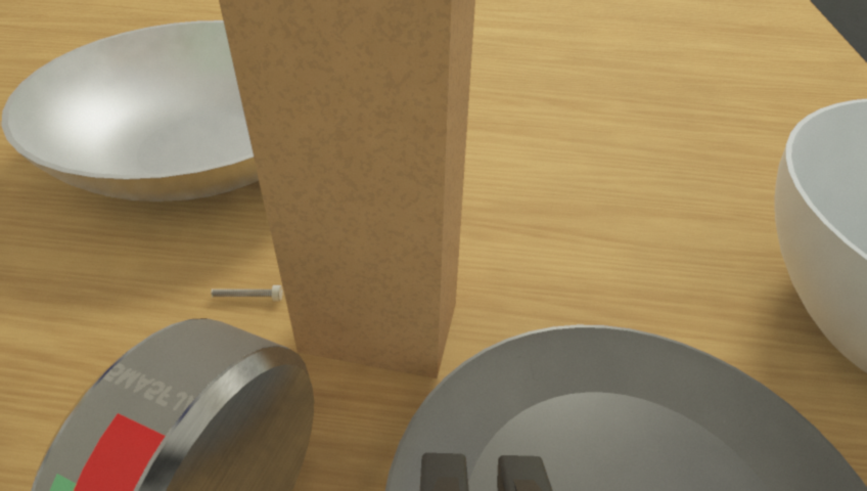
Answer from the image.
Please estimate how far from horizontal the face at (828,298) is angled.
68 degrees
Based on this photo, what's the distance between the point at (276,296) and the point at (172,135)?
16.8 centimetres
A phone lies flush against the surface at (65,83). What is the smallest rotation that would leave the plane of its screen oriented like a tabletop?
59 degrees
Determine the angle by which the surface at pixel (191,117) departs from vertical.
88 degrees
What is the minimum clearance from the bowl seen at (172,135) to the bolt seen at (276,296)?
5.2 centimetres
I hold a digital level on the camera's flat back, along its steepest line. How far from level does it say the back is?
47 degrees
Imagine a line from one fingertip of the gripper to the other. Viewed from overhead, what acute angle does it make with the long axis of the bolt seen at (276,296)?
2 degrees
